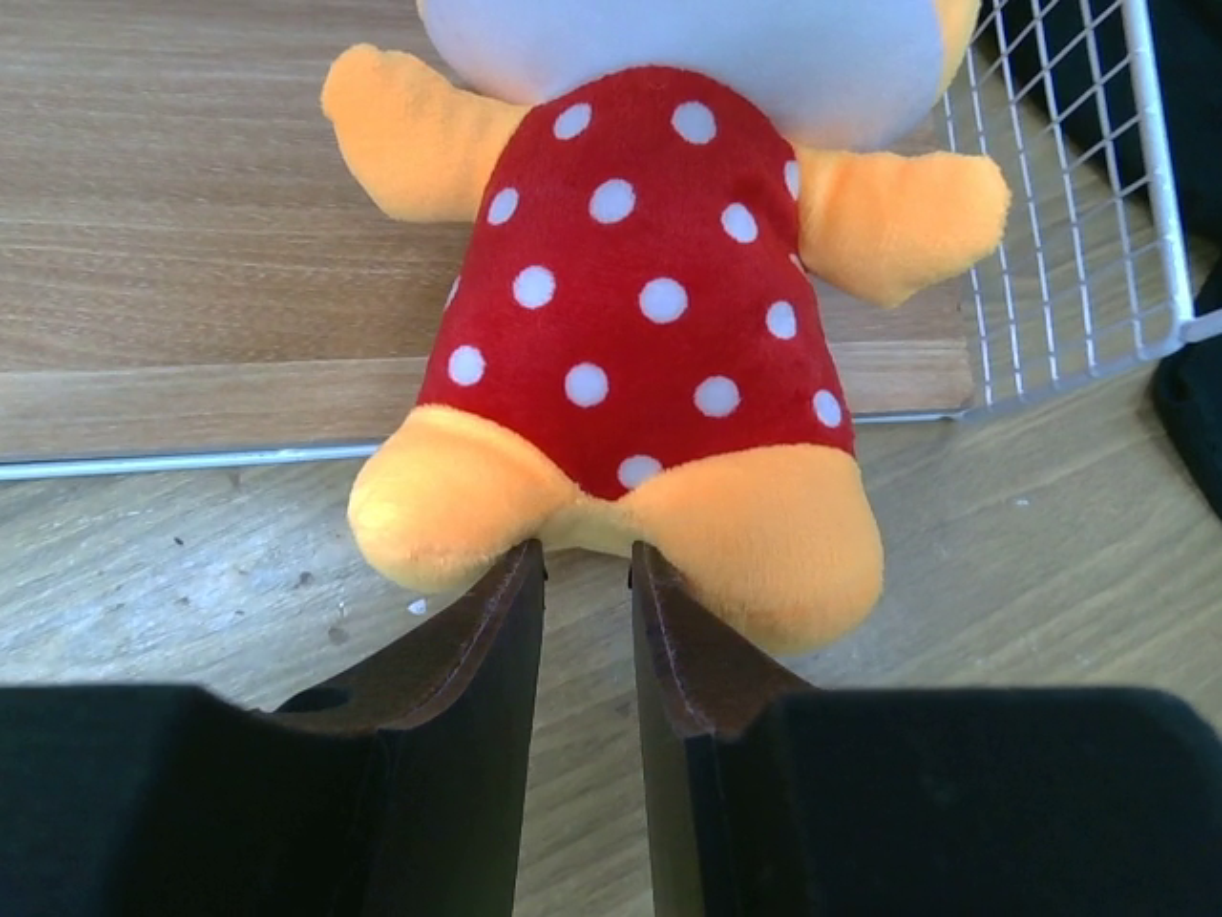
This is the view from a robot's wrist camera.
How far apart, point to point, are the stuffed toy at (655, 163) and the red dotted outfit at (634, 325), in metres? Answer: 0.027 m
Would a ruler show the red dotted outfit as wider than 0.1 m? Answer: no
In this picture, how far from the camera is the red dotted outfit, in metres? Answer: 0.126 m
